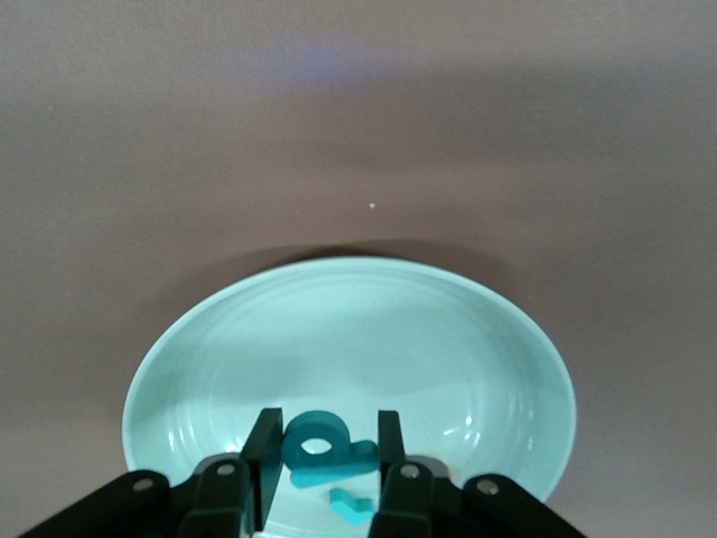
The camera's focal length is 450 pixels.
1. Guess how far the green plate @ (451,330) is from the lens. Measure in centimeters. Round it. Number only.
20
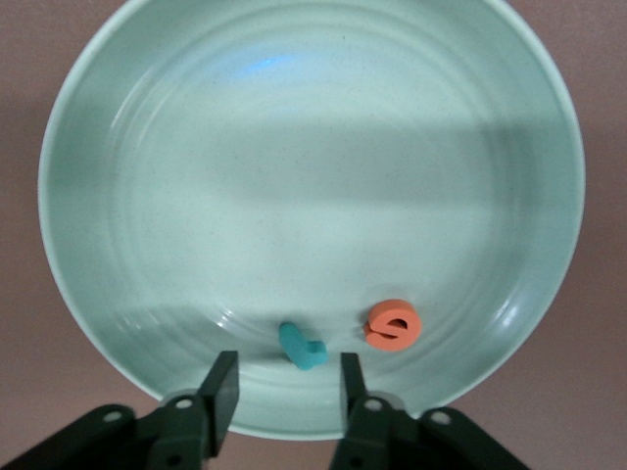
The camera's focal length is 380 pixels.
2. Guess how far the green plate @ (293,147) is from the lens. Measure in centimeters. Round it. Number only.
15
